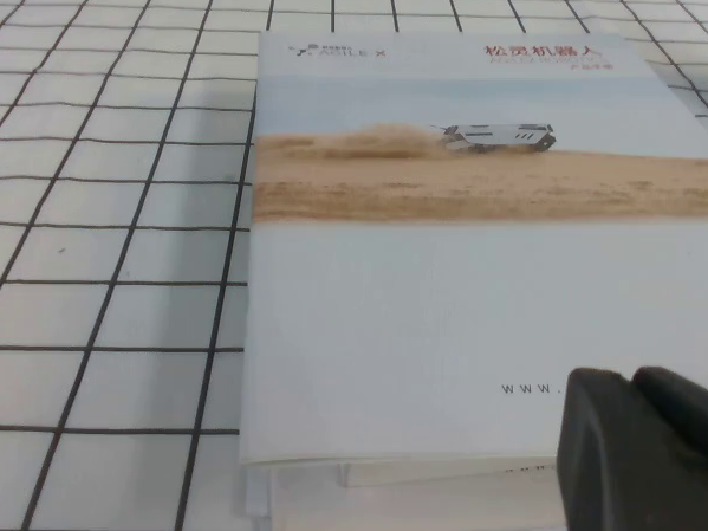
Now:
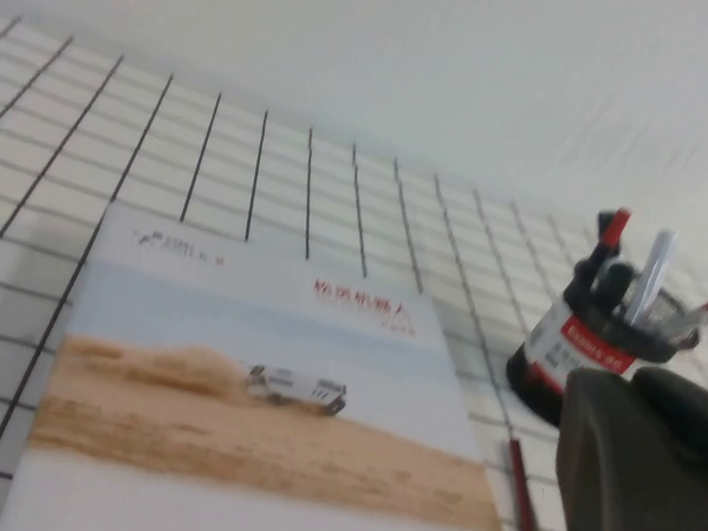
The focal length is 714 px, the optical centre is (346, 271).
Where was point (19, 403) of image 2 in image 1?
[238, 228]
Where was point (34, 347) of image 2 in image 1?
[236, 183]
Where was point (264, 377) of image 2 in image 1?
[460, 134]
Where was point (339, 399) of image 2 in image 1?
[547, 136]
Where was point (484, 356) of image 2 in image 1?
[697, 96]
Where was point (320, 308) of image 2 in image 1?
[499, 69]
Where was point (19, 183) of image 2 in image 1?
[176, 64]
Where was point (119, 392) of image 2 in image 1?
[323, 169]
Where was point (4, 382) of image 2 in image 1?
[220, 215]
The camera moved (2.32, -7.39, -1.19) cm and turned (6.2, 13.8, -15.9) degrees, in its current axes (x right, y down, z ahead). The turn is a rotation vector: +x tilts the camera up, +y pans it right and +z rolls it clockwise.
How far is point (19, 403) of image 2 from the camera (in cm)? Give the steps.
Match in image 1: (238, 228)
Lens distortion: small
With the camera's turn undone = (238, 228) rotated by (-6.2, -13.8, 15.9) degrees = (61, 250)
Parallax in y = 250 - 403 = -153 px
Pixels from centre = 250 - 271 = -21 px
Depth = (focal length · move down - pixels from centre · move ahead) / parallax = (714 · (-7.39) - (-21) · (-1.19)) / (-153) = (-5276.46 - 24.99) / (-153) = -5301.45 / (-153) = 34.6 cm
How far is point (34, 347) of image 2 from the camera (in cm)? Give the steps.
Match in image 1: (236, 183)
Lens distortion: small
With the camera's turn undone = (236, 183) rotated by (-6.2, -13.8, 15.9) degrees = (74, 204)
Parallax in y = 204 - 347 = -143 px
Pixels from centre = 204 - 271 = -67 px
Depth = (focal length · move down - pixels from centre · move ahead) / parallax = (714 · (-7.39) - (-67) · (-1.19)) / (-143) = (-5276.46 - 79.73) / (-143) = -5356.19 / (-143) = 37.5 cm
